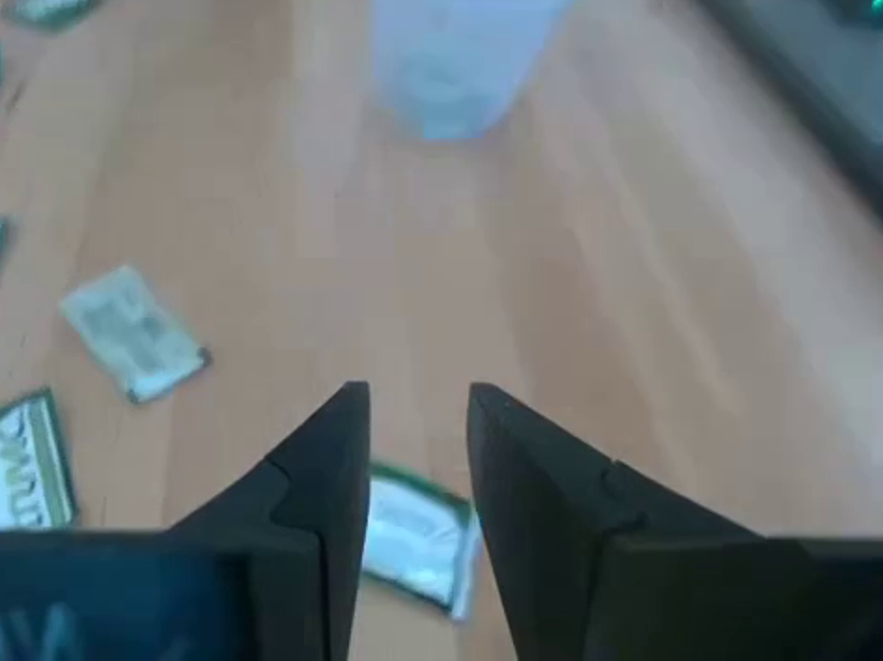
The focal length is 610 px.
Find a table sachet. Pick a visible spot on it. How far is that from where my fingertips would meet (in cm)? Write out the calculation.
Where the fingertips would meet: at (421, 427), depth ≈ 10.9 cm
Table sachet: at (411, 533), depth ≈ 20.2 cm
Forward = object depth - fingertip depth = 20.2 - 10.9 = 9.3 cm
Right of the fingertips ≈ 0.6 cm
Down from the fingertips ≈ 5.1 cm
Total distance = sqrt(forward^2 + right^2 + down^2) = sqrt(9.3^2 + 0.6^2 + 5.1^2) = 10.6 cm
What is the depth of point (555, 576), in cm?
7.2
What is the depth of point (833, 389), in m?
0.27
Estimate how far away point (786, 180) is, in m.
0.36
